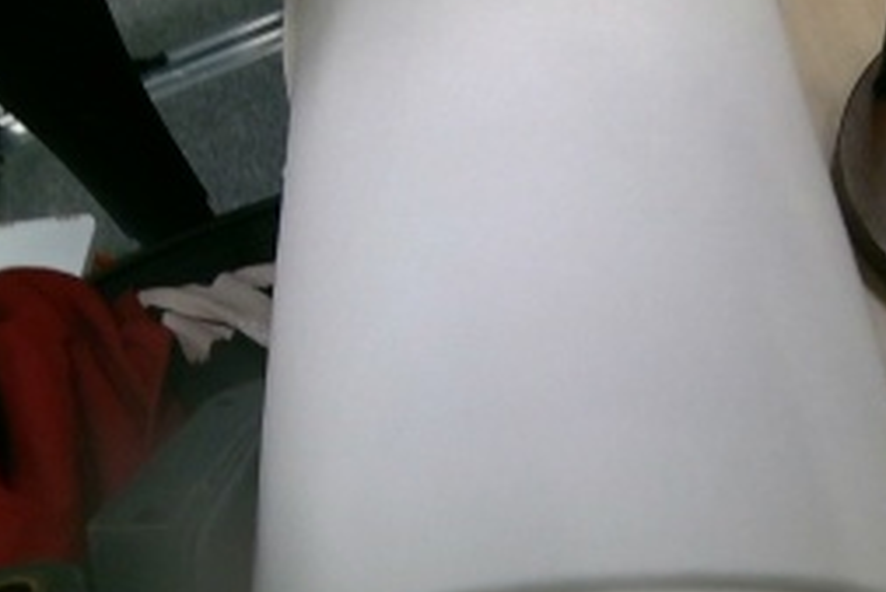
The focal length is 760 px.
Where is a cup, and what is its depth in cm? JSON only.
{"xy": [572, 362], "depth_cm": 5.7}
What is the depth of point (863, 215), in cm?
19.4
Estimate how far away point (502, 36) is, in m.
0.07
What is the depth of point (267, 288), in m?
0.36
